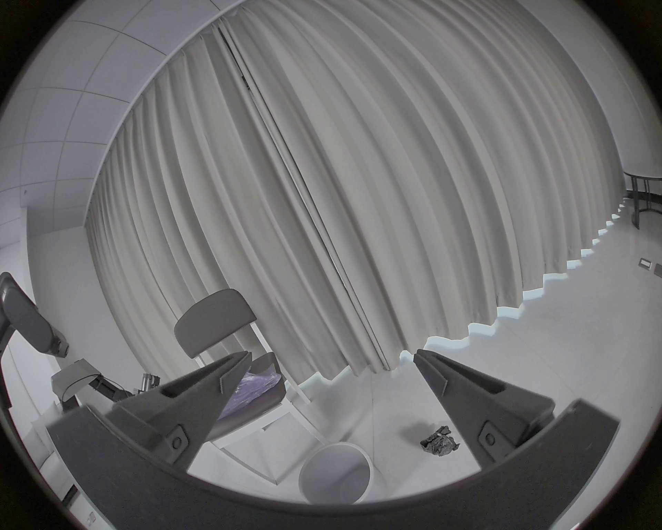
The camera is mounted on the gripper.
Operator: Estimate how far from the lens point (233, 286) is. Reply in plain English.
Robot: The z-distance from the camera to point (233, 286) is 93.6cm.
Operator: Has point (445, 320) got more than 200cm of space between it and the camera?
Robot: nope
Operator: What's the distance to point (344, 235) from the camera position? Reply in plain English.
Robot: In this image, the depth of point (344, 235) is roughly 77.2cm.
